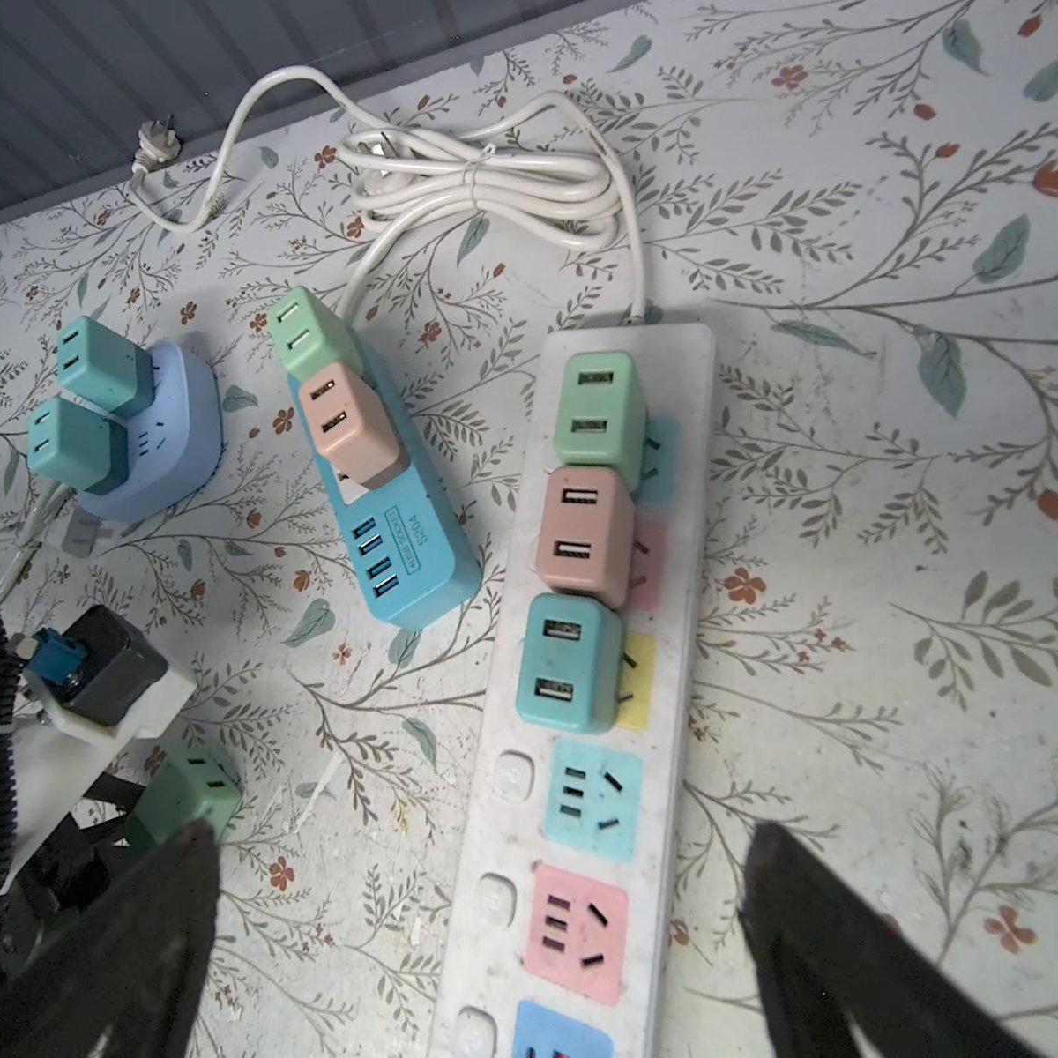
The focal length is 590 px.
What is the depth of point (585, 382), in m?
0.217
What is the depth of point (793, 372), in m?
0.263
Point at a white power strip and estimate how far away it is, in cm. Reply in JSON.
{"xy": [598, 1019], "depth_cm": 20.1}
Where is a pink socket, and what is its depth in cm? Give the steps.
Pixel: (586, 509)
Edge pixels: (579, 593), (595, 466)
Apparent span = √((595 - 579)² + (593 - 466)²) = 128 px
Physical span ≈ 4.1 cm
Distance from the camera = focal length · physical span / apparent span = 590 · 4.1 / 128 = 18.9 cm
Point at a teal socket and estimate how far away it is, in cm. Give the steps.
Pixel: (104, 368)
Edge pixels: (87, 401), (123, 336)
Apparent span = √((123 - 87)² + (401 - 336)²) = 74 px
Physical span ≈ 4.5 cm
Distance from the camera = focal length · physical span / apparent span = 590 · 4.5 / 74 = 35.9 cm
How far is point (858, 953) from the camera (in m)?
0.071
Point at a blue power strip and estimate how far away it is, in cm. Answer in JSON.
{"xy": [410, 553], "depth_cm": 27.7}
